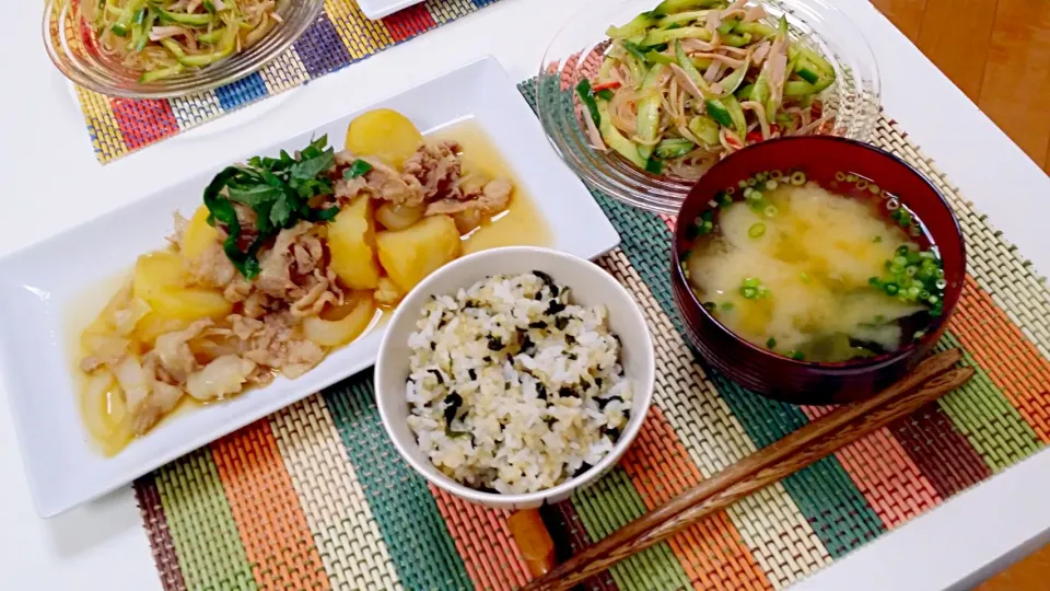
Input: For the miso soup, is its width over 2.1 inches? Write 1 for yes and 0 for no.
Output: 1
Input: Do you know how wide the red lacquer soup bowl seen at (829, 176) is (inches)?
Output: about 4.6 inches
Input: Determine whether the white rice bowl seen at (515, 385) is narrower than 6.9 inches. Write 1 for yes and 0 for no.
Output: 1
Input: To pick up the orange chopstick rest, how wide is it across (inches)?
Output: about 0.6 inches
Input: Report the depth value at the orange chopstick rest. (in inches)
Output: about 17.6 inches
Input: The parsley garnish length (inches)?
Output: about 3.0 inches
